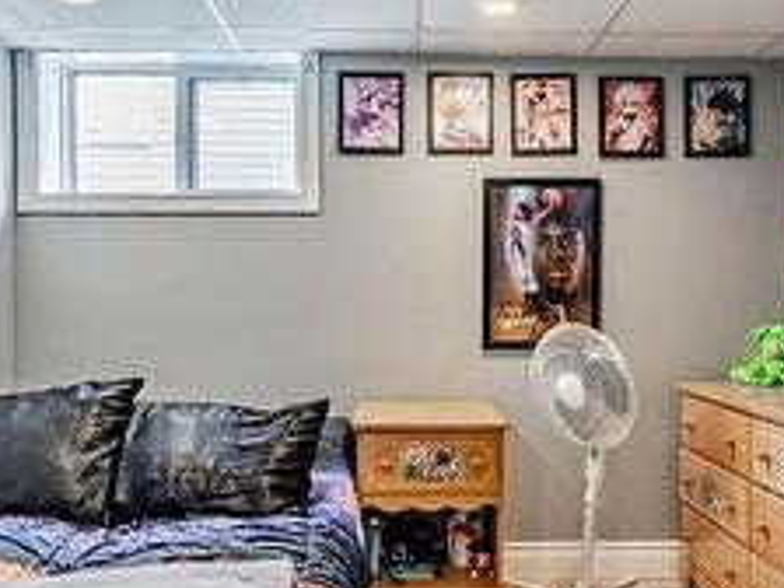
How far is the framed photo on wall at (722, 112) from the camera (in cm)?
397.1
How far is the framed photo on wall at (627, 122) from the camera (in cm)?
397.1
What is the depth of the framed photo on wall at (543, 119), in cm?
395.9
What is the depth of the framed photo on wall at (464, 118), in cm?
395.5
